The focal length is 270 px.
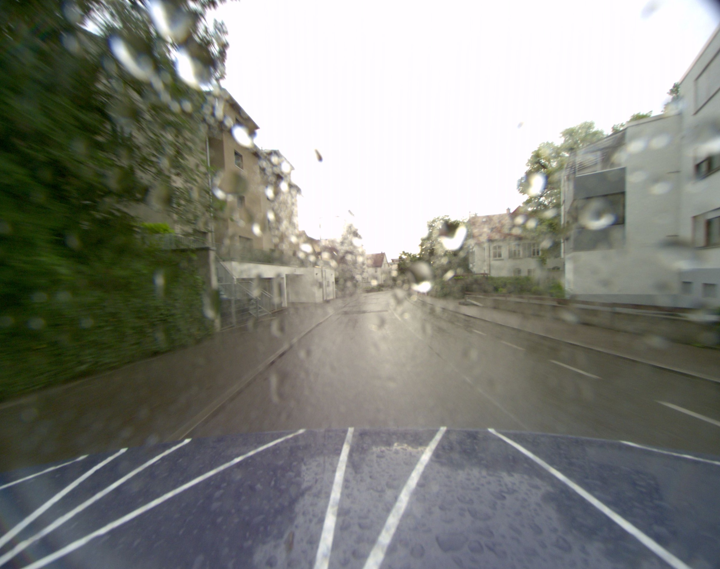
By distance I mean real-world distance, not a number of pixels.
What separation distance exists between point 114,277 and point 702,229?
766 inches

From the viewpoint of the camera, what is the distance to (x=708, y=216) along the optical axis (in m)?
10.9

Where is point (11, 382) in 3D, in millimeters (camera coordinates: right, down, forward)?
(-4583, 1290, 3401)

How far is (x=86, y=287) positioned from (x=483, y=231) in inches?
1898

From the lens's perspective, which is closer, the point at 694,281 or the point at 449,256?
the point at 694,281

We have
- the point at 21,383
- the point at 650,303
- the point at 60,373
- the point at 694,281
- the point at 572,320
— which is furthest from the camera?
the point at 650,303

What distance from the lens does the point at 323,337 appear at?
30.6 ft

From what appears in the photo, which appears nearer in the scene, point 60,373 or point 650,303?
point 60,373

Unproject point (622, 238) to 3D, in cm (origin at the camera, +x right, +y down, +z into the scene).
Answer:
(1302, -225, 1403)

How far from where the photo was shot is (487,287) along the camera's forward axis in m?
27.7

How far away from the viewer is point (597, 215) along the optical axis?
14.6m

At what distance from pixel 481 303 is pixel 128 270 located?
17252 mm

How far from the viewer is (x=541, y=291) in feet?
83.5

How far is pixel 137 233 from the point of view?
22.1 ft

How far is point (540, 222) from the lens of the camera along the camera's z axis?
29.5 m

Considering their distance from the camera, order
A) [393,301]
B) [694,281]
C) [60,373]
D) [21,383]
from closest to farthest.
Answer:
[21,383] < [60,373] < [694,281] < [393,301]

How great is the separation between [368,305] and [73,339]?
66.5 feet

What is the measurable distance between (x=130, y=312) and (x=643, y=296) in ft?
66.2

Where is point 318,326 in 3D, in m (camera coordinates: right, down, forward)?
(-1.82, 1.81, 11.64)

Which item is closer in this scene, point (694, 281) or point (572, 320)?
point (572, 320)

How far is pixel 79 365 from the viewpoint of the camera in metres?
4.20

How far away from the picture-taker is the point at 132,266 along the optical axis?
21.3 feet

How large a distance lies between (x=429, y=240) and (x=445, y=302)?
33920mm
